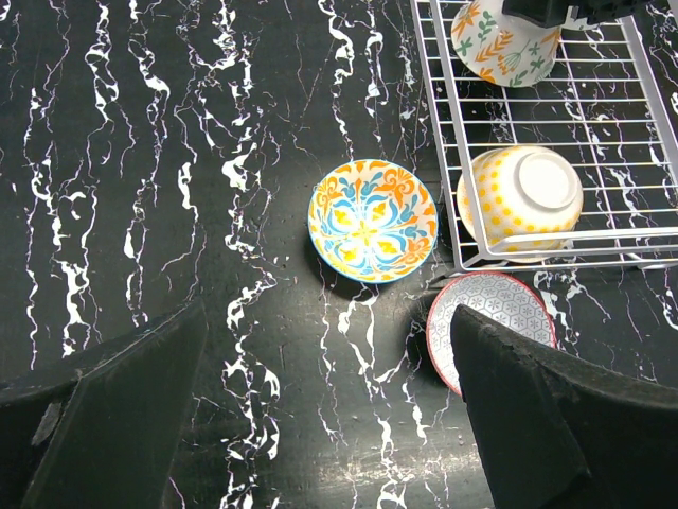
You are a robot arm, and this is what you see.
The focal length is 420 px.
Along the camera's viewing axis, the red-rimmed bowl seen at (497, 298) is 40 cm out.
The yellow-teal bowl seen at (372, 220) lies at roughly 43 cm from the camera.
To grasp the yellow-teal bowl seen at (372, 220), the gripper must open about 12 cm.
